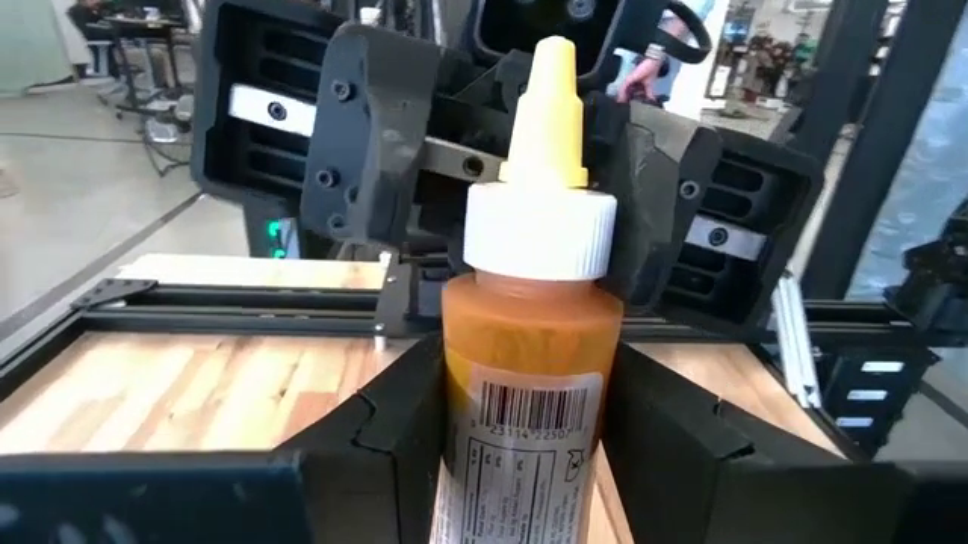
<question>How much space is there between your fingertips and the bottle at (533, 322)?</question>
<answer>3.0 cm</answer>
